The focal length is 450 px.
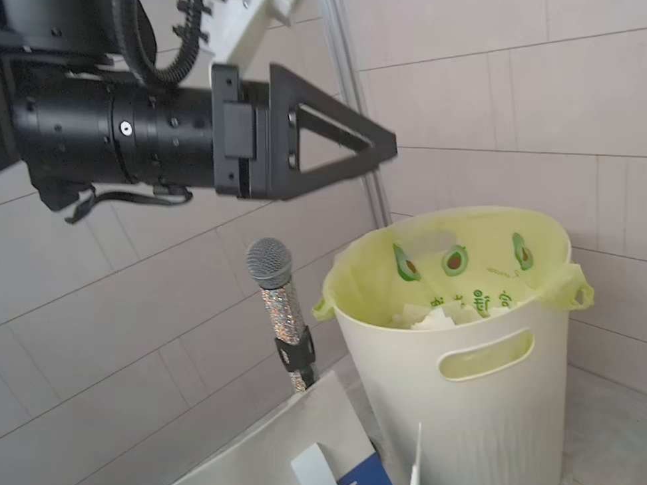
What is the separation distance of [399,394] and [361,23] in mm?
594

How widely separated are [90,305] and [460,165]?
590 millimetres

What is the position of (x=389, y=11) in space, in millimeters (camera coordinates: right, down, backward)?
(110, -332, -716)

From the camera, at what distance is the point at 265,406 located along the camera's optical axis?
0.899 meters

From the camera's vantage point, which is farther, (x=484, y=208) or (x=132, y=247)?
(x=132, y=247)

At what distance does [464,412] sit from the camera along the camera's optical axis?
1.298 ft

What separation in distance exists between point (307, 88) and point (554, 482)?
503 millimetres

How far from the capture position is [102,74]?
1.017ft

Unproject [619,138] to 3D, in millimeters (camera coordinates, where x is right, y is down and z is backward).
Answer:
(354, -117, -485)

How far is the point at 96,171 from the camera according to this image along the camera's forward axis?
30.4 centimetres

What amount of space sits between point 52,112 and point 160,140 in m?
0.058

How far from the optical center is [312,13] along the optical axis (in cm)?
82.2

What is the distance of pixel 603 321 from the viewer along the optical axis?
0.587 meters

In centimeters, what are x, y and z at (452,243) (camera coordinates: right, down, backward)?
(17.7, 0.3, -58.6)

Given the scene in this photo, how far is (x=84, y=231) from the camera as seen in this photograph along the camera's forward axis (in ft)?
2.356

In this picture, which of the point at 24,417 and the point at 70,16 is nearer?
the point at 70,16

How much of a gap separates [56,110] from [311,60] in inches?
23.71

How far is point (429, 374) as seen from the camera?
38.6 cm

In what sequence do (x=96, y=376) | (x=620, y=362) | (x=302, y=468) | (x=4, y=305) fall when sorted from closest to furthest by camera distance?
(x=302, y=468) < (x=620, y=362) < (x=4, y=305) < (x=96, y=376)

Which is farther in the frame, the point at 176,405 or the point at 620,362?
the point at 176,405

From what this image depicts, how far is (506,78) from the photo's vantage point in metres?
0.586

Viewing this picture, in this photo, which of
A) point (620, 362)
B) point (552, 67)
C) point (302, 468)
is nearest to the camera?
point (302, 468)

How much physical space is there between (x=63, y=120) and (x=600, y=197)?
0.553 m
